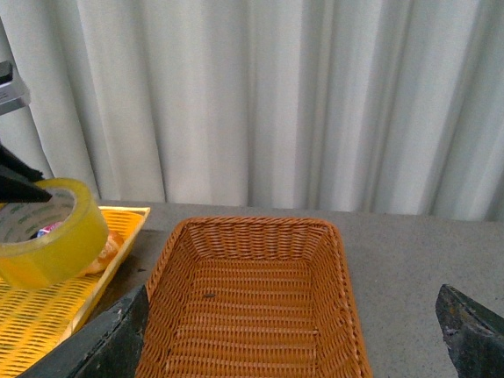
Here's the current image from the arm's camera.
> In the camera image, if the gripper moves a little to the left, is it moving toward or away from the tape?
toward
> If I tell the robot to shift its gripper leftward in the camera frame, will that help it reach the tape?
yes
